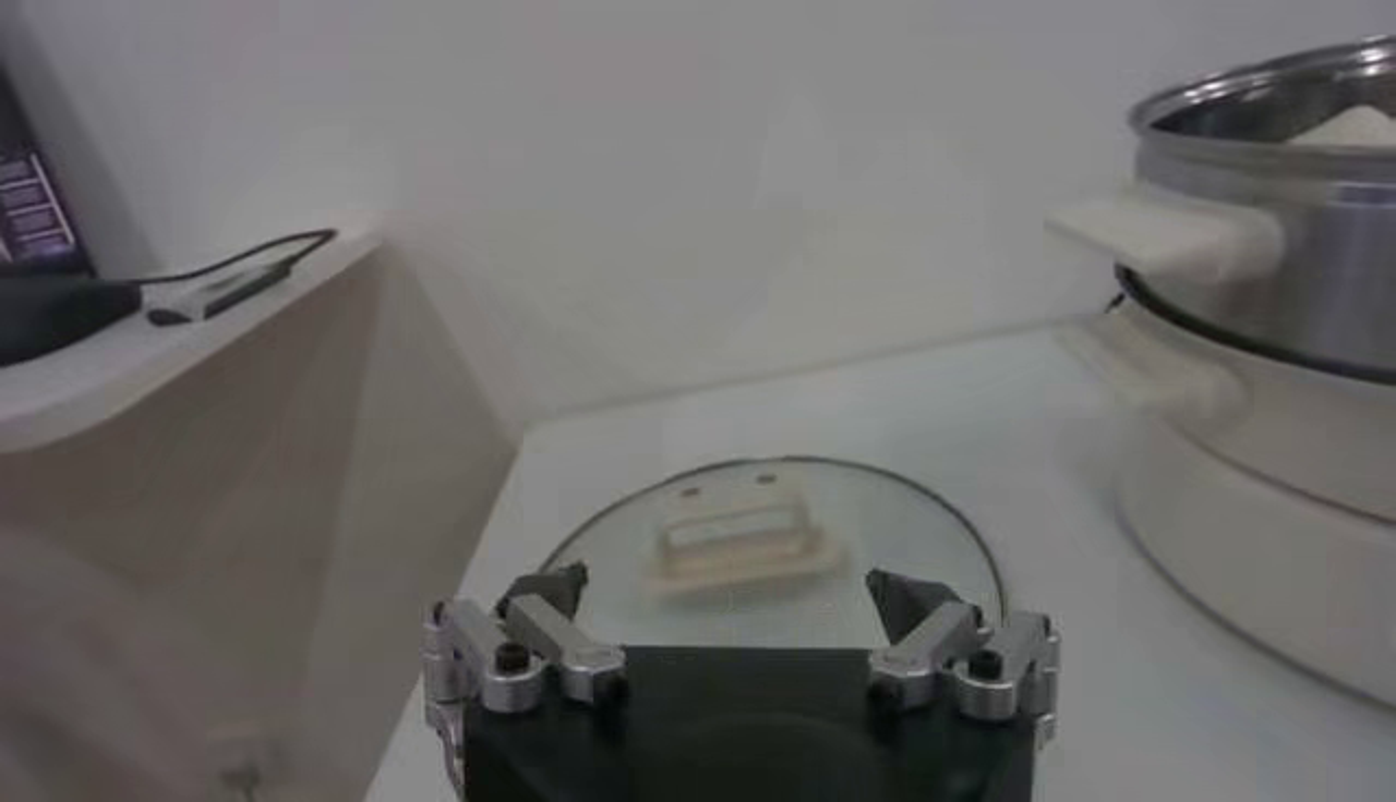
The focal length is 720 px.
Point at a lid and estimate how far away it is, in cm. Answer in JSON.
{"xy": [729, 559], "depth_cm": 38.3}
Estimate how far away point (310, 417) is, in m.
0.67
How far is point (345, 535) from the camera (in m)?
0.73
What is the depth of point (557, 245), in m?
0.60
